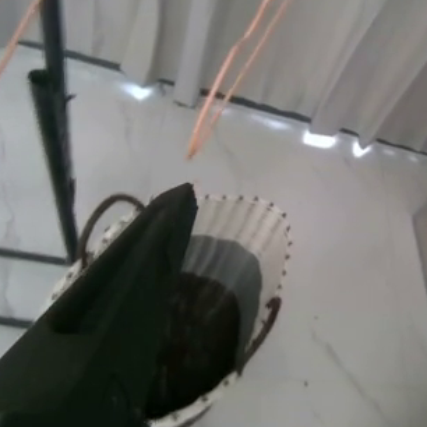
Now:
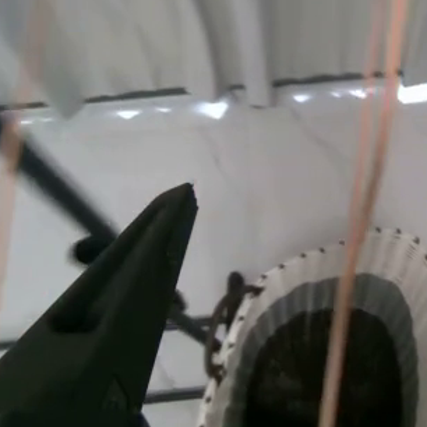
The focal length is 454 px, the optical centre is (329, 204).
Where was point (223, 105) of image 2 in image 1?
[149, 92]
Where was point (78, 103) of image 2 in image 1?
[11, 42]
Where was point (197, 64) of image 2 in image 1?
[139, 48]
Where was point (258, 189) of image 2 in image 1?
[158, 169]
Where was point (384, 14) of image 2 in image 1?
[309, 66]
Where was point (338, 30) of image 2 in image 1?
[269, 65]
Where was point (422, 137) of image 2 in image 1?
[312, 174]
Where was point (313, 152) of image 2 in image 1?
[217, 156]
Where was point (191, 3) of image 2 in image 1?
out of view
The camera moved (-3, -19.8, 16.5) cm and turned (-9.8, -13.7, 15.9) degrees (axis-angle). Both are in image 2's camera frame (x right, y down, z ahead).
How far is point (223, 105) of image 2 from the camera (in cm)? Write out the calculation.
In image 1: (149, 92)
Lens distortion: small
Without the rotation = (149, 92) rotated by (9.8, 13.7, -15.9) degrees = (226, 56)
Parallax in y = 56 - 105 = -49 px
Pixels from centre = 56 - 204 = -148 px
Depth = (focal length · move down - pixels from centre · move ahead) / parallax = (454 · (-19.8) - (-148) · 16.5) / (-49) = (-8989.2 - (-2442)) / (-49) = -6547.2 / (-49) = 133.6 cm
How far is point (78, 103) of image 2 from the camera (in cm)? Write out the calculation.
In image 1: (11, 42)
Lens distortion: too large to triangulate
Estimated depth ≈ 129.0 cm
